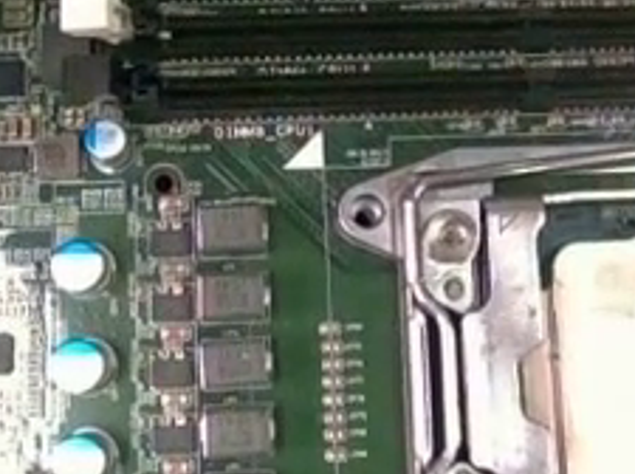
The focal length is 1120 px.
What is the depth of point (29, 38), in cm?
18.4
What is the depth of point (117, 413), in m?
0.17
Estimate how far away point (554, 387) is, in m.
0.17
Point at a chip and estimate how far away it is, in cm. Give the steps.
Position in the image: (232, 227)
Edge pixels: (196, 228), (266, 228)
Apparent size = 266 - 196 = 70 px
Actual size ≈ 1.1 cm
Distance from the camera = focal length × actual size / apparent size = 1120 × 1.1 / 70 = 17.6 cm
